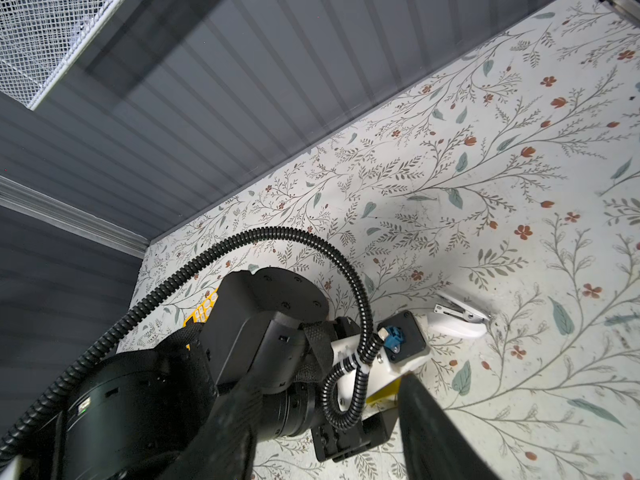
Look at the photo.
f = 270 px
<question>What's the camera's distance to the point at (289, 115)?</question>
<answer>56.6 centimeters</answer>
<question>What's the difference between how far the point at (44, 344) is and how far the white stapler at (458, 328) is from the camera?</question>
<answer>37.8 centimeters</answer>
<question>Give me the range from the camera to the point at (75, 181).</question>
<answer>68.9 centimeters</answer>
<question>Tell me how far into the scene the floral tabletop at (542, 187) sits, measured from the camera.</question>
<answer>30.6 centimeters</answer>
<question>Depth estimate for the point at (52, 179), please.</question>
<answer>67.8 centimeters</answer>
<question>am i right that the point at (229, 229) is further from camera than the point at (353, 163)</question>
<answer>yes</answer>
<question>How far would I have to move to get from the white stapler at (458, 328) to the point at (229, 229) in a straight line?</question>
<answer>52.0 centimeters</answer>
